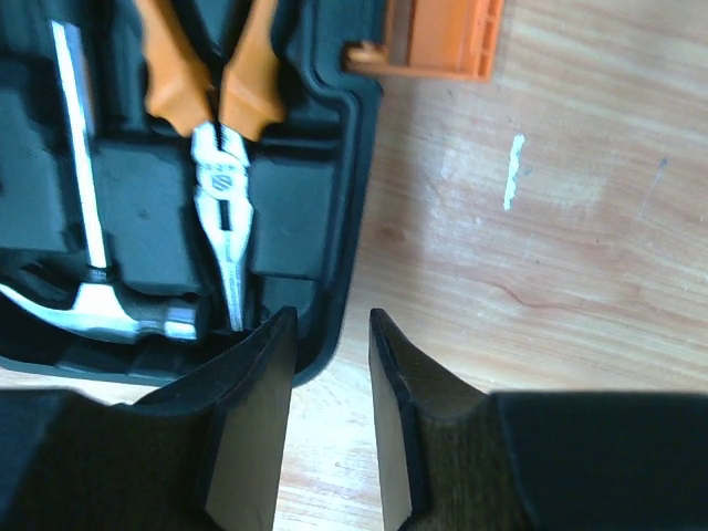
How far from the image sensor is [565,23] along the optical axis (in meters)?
0.134

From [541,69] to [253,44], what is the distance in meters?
0.091

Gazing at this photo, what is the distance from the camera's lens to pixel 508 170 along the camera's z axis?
0.152m

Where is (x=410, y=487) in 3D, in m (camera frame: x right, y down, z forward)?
(0.008, 0.032, 0.060)

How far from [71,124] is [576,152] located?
0.167m

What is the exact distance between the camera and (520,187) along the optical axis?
154 mm

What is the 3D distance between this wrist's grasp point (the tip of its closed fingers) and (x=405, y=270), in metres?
0.037

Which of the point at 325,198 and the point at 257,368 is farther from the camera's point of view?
the point at 325,198

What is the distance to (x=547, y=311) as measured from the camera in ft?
0.561

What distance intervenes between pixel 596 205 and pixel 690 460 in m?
0.144

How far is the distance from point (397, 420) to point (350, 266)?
0.070m

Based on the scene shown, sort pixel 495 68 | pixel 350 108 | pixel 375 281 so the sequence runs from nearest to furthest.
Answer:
pixel 350 108 → pixel 495 68 → pixel 375 281

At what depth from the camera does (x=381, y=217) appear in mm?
161

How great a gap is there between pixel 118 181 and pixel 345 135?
74 mm

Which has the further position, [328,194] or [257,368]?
[328,194]

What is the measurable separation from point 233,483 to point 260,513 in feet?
0.090

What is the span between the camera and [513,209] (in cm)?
15.7

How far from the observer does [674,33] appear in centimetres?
13.3

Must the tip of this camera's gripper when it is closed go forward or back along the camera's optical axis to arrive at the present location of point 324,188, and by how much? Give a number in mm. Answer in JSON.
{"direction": "back", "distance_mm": 19}

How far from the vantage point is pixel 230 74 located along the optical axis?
0.120m

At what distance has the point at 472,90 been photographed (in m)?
0.143

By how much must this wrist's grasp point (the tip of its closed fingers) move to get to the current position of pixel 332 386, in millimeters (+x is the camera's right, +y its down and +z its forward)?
(-2, 36, 42)

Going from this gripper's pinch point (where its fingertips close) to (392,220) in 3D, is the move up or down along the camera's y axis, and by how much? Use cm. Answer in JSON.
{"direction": "up", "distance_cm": 3.5}

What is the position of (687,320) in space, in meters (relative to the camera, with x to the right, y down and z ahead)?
(0.134, 0.023, 0.169)

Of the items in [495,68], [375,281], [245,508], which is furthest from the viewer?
[375,281]

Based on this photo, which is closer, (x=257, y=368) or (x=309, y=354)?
(x=257, y=368)

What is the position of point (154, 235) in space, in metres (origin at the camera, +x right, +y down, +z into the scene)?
(-0.065, -0.009, 0.141)
